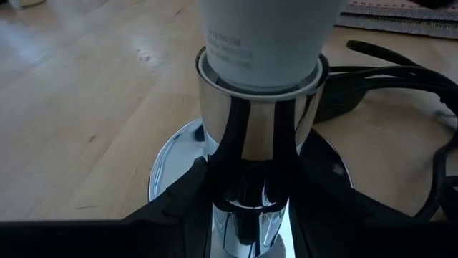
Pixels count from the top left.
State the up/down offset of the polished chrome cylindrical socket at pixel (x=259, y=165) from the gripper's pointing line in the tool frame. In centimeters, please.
1.7 up
